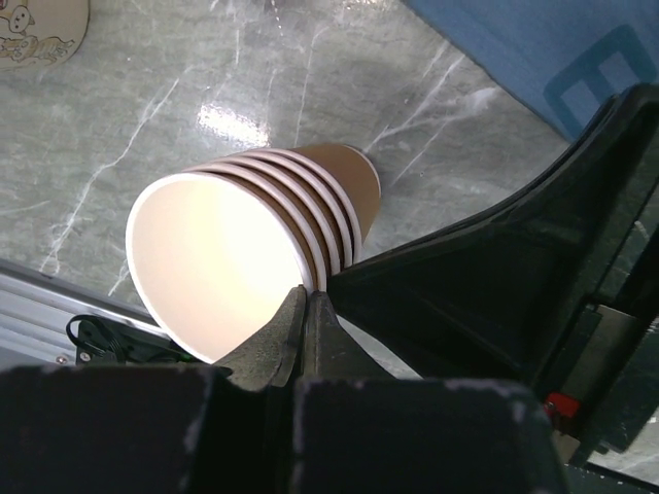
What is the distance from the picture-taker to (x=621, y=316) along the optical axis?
0.098 metres

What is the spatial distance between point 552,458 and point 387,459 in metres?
0.012

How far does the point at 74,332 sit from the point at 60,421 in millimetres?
405

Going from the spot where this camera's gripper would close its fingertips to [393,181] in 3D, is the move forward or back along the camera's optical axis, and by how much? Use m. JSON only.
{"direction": "forward", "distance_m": 0.138}

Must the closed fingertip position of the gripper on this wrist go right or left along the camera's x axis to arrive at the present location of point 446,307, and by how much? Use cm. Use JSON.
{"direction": "right", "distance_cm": 4.5}

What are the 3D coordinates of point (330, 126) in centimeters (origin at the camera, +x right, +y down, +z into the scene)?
(0.1, -8.4, 27.3)

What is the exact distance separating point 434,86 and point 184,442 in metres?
0.266

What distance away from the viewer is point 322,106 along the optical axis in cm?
26.8

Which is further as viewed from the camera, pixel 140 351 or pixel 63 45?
pixel 140 351

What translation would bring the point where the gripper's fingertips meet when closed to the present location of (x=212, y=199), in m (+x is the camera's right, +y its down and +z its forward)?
(-0.046, -0.040, 0.031)

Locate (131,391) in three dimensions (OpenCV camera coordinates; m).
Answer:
(-0.016, 0.012, 0.033)

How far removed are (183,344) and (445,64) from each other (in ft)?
0.723

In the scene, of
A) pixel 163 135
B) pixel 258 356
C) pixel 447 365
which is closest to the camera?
pixel 258 356

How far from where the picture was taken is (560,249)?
107 millimetres

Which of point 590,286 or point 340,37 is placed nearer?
point 590,286

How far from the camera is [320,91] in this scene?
0.865 feet

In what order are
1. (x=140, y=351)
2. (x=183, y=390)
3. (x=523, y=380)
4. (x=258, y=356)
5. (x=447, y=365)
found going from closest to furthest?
(x=183, y=390)
(x=258, y=356)
(x=523, y=380)
(x=447, y=365)
(x=140, y=351)

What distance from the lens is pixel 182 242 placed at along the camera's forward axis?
18.2 centimetres

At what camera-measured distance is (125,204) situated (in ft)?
1.033

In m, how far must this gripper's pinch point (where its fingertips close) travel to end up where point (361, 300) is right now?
0.019

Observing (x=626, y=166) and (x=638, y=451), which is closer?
(x=626, y=166)

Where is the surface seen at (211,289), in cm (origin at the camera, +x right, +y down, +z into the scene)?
(-5.5, 1.9, 19.2)

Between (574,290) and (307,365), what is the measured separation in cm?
7.1

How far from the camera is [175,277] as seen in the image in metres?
0.182

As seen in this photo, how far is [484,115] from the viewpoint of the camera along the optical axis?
10.29 inches

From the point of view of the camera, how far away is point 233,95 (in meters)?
0.270

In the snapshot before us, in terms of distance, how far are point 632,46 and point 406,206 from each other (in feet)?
0.528
